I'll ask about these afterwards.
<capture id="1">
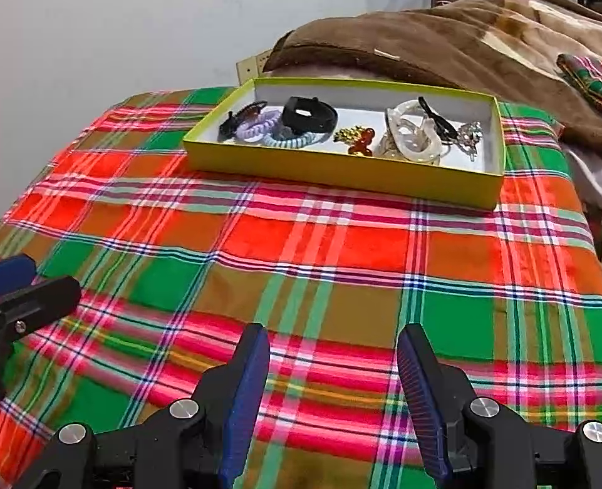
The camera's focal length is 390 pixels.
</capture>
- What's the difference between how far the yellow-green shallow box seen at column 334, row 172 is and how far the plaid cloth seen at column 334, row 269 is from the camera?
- 4.9 cm
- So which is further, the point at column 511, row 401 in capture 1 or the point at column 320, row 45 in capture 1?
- the point at column 320, row 45 in capture 1
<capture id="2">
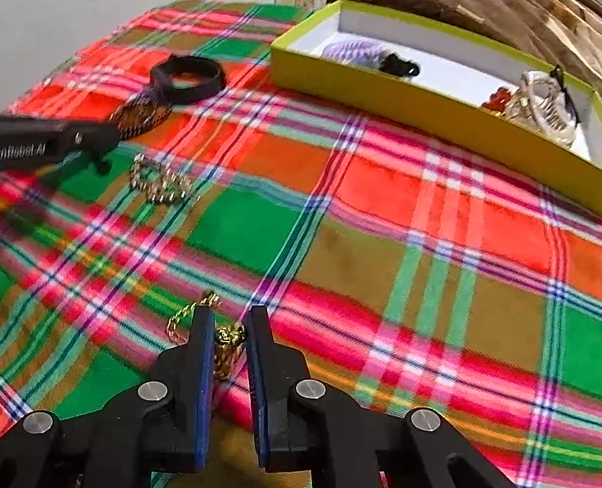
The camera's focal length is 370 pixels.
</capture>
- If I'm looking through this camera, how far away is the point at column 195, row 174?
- 20.3 cm
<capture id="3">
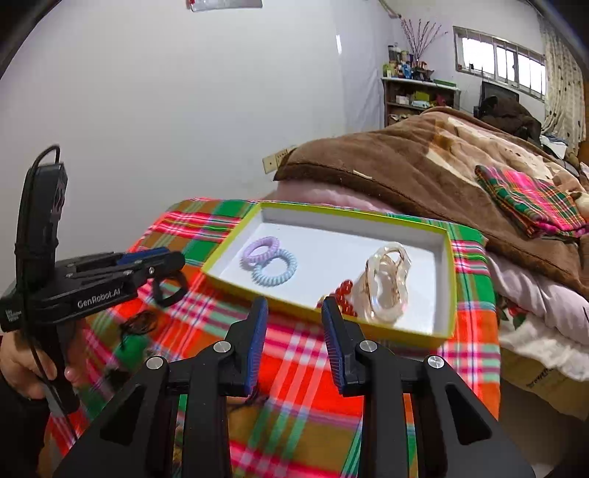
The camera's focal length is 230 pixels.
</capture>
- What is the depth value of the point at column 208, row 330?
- 23.0 cm
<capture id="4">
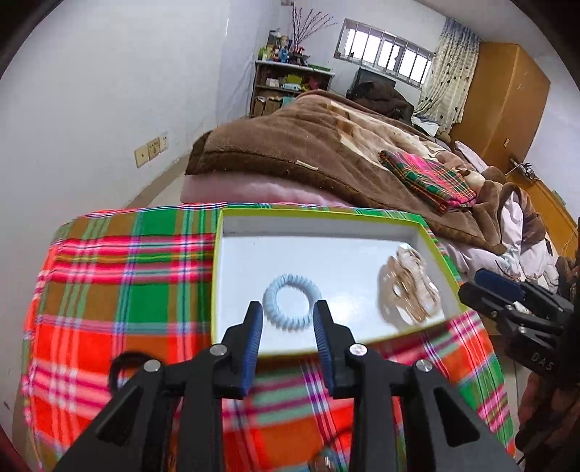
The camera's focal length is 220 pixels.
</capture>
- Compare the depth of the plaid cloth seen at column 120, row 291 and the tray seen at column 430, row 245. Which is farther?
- the tray
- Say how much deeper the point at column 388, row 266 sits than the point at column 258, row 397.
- 9.4 cm
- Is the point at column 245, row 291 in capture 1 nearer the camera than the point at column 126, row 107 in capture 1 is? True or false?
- true
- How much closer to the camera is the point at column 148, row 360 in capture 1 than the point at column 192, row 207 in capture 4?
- 5.3 cm
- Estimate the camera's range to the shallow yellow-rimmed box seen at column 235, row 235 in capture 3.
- 30.6 cm
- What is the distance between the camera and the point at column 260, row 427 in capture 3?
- 14.9 cm
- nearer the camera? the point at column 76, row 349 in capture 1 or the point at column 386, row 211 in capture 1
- the point at column 76, row 349 in capture 1
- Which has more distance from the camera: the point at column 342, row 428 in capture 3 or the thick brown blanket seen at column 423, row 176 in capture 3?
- the thick brown blanket seen at column 423, row 176 in capture 3
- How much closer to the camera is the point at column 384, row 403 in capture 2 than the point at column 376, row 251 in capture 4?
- 14.3 cm
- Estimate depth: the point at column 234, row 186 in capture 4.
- 35.7 cm
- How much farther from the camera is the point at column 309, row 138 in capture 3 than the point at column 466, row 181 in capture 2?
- 109.5 cm
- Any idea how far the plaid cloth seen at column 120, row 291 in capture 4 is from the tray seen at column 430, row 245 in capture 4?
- 38.4 cm
